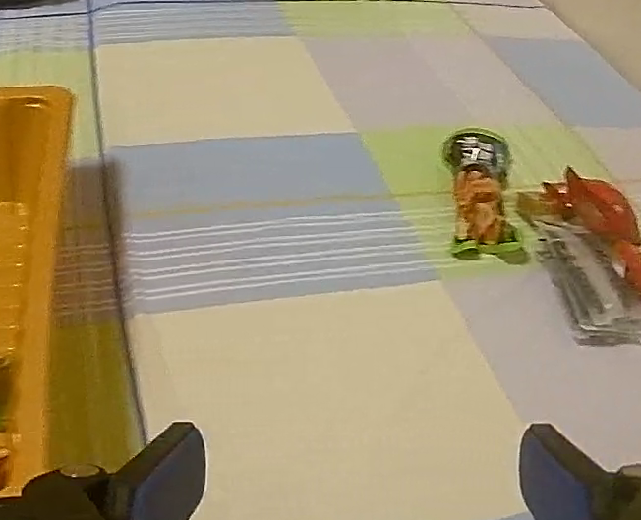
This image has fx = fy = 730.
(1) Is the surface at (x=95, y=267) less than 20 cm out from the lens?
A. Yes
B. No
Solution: B
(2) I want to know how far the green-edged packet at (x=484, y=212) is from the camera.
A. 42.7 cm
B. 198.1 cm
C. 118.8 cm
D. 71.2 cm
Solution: A
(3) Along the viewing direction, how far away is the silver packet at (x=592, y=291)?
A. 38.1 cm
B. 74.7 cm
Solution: A
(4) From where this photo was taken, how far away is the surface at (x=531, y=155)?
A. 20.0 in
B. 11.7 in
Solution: A
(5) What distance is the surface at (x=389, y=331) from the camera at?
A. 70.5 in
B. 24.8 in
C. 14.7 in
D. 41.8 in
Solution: C
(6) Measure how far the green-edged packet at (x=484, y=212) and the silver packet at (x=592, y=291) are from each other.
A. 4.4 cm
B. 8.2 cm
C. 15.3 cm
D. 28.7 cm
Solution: B
